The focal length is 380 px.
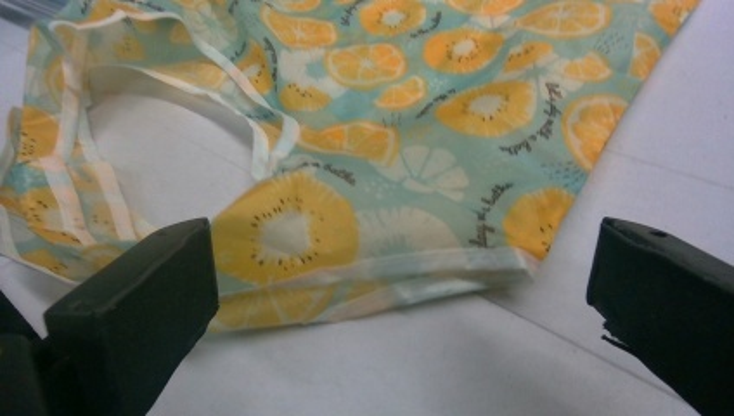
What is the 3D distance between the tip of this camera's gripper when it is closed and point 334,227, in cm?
2.4

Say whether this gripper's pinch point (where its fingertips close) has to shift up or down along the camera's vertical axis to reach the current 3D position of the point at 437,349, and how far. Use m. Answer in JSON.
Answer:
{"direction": "down", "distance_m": 0.043}

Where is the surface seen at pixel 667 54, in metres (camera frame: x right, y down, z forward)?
(0.162, -0.082, 0.201)

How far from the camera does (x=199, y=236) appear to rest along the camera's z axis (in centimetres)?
8.2

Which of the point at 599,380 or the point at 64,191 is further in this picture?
the point at 64,191

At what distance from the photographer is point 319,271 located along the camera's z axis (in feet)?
0.414

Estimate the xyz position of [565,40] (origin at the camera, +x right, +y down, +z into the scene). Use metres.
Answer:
(0.106, -0.089, 0.200)

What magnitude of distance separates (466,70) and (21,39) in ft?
1.205

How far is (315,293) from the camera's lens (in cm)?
13.1

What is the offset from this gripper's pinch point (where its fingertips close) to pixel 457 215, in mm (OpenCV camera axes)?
(24, -4, 22)

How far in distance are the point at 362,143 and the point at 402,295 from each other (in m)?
0.082

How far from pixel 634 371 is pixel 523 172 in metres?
0.078

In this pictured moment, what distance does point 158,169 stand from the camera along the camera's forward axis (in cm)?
20.1

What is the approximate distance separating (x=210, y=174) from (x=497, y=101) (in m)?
0.146

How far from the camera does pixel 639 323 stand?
7.6 cm

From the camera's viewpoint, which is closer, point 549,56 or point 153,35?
point 549,56

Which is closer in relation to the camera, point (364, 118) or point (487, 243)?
point (487, 243)

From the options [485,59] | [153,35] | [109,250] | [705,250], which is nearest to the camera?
[109,250]

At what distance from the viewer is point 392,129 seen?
0.618ft

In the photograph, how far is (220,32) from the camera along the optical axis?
25.9cm

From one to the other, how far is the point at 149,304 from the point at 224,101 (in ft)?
0.563

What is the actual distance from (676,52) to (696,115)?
49 millimetres

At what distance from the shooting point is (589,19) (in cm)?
21.1

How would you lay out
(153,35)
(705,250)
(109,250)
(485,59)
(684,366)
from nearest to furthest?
1. (684,366)
2. (109,250)
3. (705,250)
4. (485,59)
5. (153,35)

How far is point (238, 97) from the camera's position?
0.224 meters

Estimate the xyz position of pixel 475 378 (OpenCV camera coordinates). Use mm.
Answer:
(36, 57, 125)

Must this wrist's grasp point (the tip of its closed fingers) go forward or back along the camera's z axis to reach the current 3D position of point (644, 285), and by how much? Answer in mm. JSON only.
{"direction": "back", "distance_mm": 39}
